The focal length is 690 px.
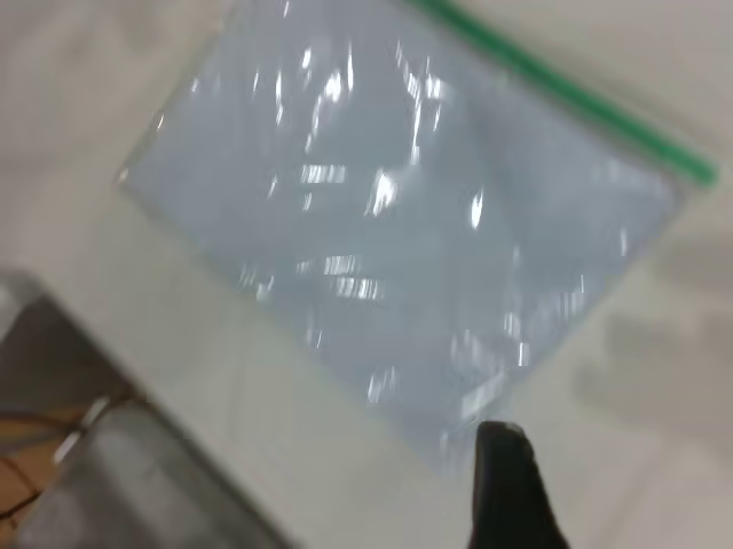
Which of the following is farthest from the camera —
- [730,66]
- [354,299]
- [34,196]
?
[34,196]

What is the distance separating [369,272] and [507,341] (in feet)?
0.319

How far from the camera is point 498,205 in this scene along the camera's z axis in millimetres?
418

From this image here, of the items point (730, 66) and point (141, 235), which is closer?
point (730, 66)

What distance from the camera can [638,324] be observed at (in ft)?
1.289

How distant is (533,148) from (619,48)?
6.9 centimetres

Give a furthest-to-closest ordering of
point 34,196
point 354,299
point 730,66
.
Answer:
point 34,196 > point 354,299 > point 730,66

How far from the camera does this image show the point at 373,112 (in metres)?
0.446

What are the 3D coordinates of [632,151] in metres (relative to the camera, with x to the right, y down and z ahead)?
(0.151, -0.072, 0.391)

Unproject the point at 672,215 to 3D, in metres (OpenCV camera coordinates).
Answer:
(0.171, -0.036, 0.385)

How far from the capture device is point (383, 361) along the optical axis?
446 millimetres

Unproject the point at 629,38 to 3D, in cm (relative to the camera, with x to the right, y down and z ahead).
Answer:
(14.9, -13.4, 38.9)

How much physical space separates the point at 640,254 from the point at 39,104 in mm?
448

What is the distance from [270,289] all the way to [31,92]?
0.257 m

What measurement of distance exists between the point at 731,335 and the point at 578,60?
17.3 centimetres

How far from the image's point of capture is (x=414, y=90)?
0.437 meters

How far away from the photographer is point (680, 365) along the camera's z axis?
38.5 centimetres

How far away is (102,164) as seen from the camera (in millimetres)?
522

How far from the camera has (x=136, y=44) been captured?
1.676 feet

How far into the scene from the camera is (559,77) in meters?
0.404

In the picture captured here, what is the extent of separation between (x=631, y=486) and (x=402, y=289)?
173mm

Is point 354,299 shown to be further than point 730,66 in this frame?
Yes

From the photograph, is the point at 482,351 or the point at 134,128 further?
the point at 134,128
